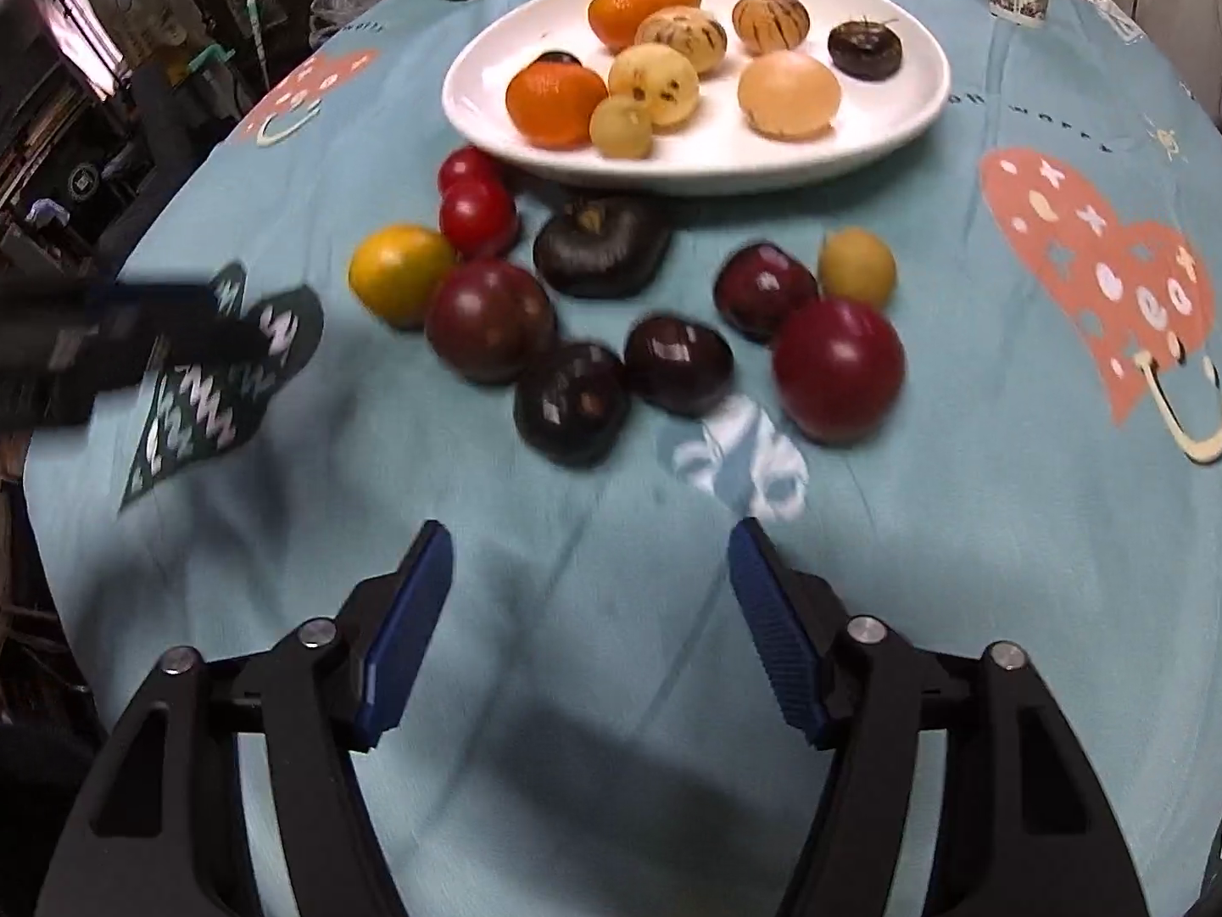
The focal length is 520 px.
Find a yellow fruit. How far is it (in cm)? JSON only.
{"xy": [398, 274], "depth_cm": 16.9}
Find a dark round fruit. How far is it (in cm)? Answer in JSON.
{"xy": [864, 49], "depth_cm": 18.7}
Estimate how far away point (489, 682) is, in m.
0.127
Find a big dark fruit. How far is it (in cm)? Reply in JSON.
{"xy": [600, 244], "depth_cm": 16.7}
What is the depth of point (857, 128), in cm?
18.5
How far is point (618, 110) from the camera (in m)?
0.183
